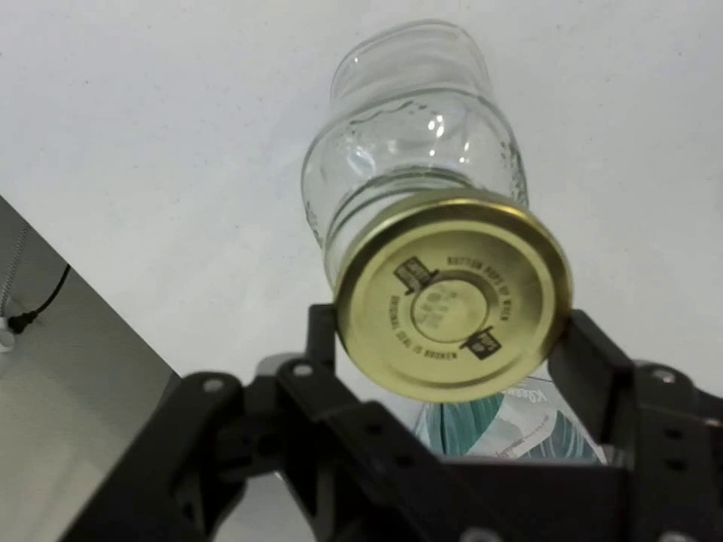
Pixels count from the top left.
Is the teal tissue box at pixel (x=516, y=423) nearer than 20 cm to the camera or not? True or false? False.
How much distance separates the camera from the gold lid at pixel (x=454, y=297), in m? About 0.156 m from the camera.
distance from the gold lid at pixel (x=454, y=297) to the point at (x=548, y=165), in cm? I'd say 21.3 cm.
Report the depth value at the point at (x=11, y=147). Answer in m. The depth is 0.357 m.
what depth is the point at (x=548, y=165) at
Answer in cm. Approximately 33.7 cm.
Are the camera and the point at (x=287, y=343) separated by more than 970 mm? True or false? False.
